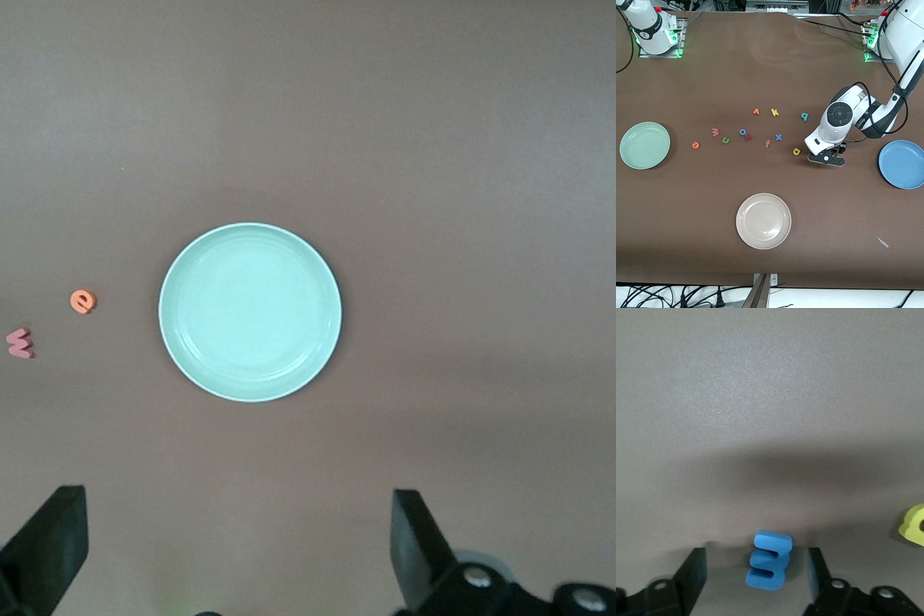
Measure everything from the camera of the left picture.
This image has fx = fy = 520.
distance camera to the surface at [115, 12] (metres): 0.526
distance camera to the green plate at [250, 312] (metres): 0.582
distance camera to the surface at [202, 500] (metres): 0.628
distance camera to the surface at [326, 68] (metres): 0.542
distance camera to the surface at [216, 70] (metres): 0.539
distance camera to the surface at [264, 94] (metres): 0.545
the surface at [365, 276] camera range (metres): 0.583
